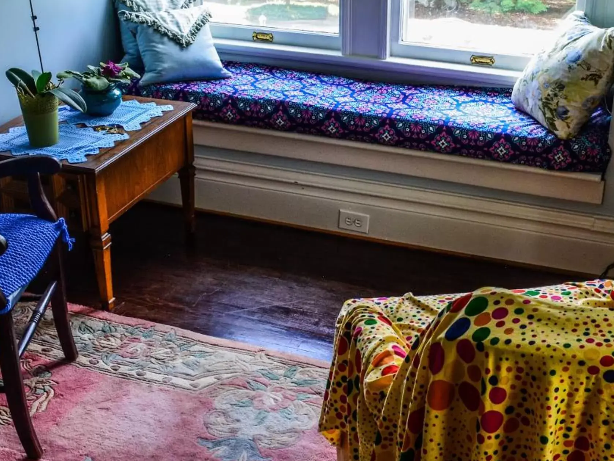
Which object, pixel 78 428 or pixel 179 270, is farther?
pixel 179 270

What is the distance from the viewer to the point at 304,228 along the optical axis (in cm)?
369

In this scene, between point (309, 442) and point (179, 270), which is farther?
point (179, 270)

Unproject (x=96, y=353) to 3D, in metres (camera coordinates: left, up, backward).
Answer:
(0.65, -0.38, -2.85)

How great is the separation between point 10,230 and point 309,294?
3.62 feet

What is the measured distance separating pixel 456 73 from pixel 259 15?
3.07ft

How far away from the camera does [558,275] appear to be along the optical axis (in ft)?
10.9

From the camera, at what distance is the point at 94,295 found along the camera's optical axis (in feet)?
10.5

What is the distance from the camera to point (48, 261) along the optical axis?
2699 millimetres

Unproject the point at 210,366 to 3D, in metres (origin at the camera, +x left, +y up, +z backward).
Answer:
(0.29, -0.41, -2.78)

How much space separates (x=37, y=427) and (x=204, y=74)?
1.74m

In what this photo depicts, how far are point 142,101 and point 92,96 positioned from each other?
300 mm

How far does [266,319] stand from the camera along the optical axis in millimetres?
3062

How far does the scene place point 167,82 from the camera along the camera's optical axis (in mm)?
3744

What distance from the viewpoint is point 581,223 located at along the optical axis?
3.23 metres

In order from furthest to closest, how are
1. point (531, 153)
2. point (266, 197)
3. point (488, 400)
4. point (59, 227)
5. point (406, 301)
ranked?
point (266, 197), point (531, 153), point (59, 227), point (406, 301), point (488, 400)

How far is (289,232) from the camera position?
3.68m

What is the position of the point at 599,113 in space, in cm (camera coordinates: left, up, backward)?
(-105, 42, -326)

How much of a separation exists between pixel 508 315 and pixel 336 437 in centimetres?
77

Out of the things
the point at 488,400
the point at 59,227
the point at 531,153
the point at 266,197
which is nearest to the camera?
the point at 488,400

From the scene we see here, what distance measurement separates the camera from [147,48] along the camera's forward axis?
372cm

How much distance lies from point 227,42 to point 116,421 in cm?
202

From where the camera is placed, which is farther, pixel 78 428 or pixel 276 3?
pixel 276 3
